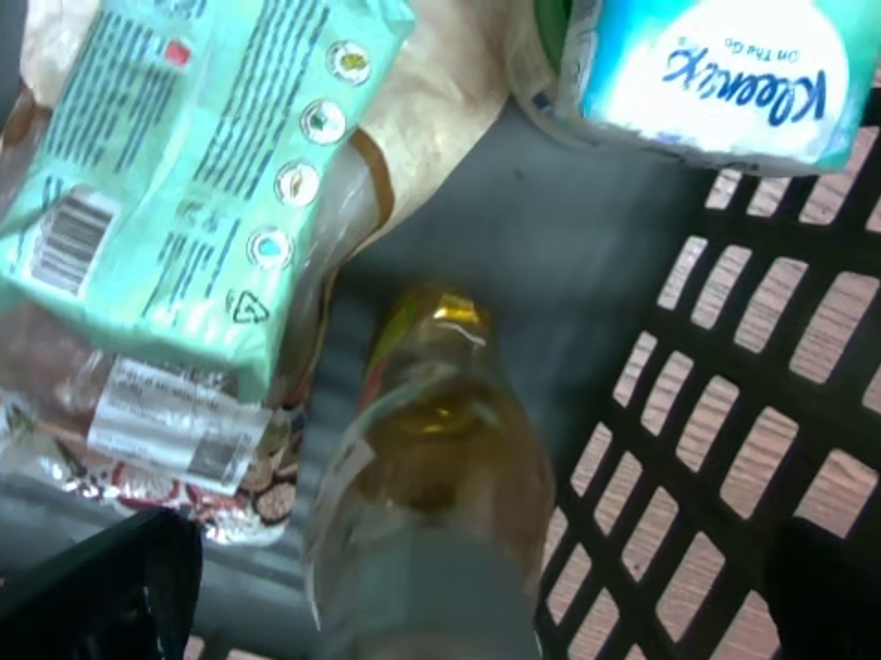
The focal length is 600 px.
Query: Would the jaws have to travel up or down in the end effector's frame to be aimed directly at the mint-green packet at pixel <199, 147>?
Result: up
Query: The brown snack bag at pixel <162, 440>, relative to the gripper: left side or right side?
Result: left
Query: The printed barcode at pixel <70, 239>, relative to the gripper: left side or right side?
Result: left
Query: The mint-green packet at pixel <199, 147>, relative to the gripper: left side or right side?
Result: left
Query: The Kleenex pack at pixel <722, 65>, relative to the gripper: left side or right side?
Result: right
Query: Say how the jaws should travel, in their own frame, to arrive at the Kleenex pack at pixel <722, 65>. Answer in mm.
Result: 43 millimeters right, 69 millimeters up, 41 millimeters forward
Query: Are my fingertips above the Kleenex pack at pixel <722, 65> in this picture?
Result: no
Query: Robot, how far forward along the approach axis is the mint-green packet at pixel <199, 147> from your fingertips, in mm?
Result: ~95 millimeters
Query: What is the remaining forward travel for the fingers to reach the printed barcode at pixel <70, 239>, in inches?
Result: ~3.1 inches
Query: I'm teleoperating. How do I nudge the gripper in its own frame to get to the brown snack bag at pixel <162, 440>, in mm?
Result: 101 millimeters left, 45 millimeters down, 87 millimeters forward
